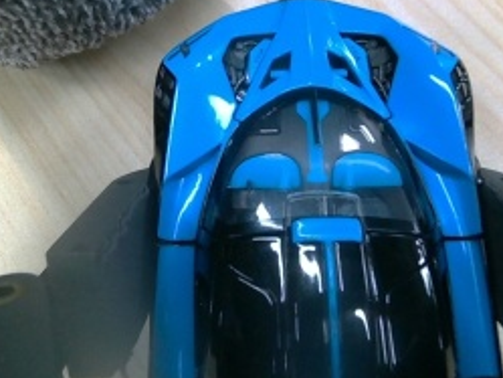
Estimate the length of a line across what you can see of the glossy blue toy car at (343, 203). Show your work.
Physical span ≈ 5.4 cm
Edge pixels: (160, 203), (477, 203)
Span in pixels = 477 − 160 = 317 px
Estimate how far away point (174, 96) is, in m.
0.081
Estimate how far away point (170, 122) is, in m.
0.080
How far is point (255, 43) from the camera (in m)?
0.084
